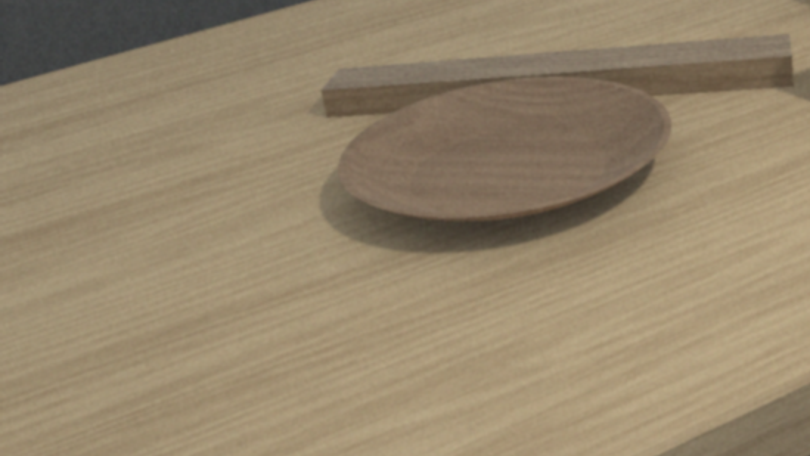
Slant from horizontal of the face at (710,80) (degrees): 90
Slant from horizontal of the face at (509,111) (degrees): 27
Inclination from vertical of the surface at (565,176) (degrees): 90
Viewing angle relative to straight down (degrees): 64
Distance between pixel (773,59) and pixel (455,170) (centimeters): 15.9
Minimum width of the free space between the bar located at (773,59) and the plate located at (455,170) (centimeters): 0.8
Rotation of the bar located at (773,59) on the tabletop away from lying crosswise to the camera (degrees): 15
